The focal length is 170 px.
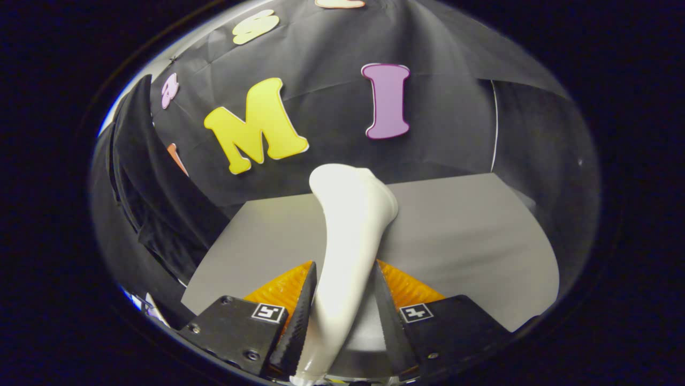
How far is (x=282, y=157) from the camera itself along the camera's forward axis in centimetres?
62.7

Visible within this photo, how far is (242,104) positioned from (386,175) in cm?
67.7

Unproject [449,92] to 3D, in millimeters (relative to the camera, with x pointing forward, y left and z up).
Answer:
(400, -349, 401)

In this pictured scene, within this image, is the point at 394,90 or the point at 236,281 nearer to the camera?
the point at 236,281

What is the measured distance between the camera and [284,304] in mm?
79

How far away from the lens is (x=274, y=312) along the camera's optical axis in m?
0.063

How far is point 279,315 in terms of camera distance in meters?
0.062

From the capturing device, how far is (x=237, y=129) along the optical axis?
525mm

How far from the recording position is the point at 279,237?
0.858 feet

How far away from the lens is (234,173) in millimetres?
661

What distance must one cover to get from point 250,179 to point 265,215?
0.477m

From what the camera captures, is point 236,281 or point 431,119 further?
point 431,119

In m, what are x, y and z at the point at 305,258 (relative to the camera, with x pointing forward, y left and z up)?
(0.218, 0.057, -0.099)

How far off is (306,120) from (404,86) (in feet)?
1.176

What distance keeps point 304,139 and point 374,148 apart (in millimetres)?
260

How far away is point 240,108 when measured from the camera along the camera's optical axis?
0.474 m

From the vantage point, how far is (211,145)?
55.1cm

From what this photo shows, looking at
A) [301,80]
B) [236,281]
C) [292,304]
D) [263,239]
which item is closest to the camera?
[292,304]

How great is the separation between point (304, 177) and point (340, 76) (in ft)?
1.547

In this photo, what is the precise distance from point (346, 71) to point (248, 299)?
62.2 cm

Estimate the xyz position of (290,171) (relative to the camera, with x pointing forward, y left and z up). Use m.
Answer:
(0.677, 0.232, 0.110)

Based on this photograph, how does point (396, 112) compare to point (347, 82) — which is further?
point (396, 112)

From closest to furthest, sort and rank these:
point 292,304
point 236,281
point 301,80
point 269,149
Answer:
point 292,304 < point 236,281 < point 301,80 < point 269,149
